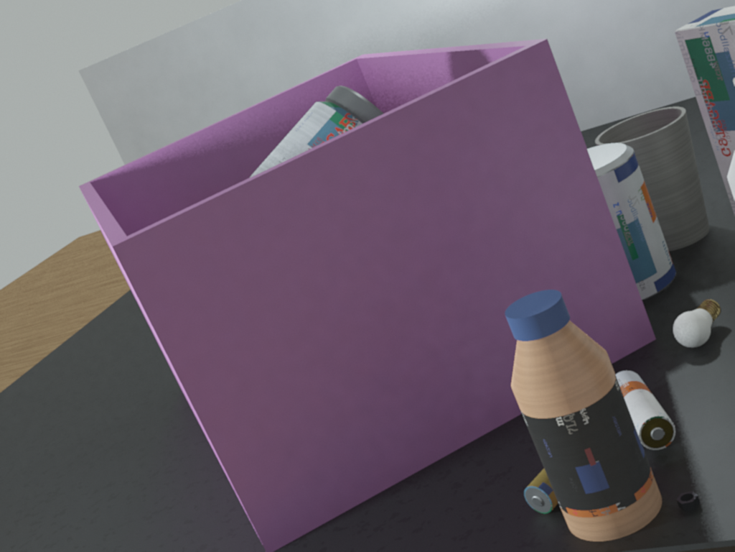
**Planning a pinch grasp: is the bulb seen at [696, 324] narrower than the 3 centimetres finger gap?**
Yes

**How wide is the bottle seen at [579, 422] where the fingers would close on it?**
5.0 centimetres

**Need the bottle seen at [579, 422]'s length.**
13.3 centimetres

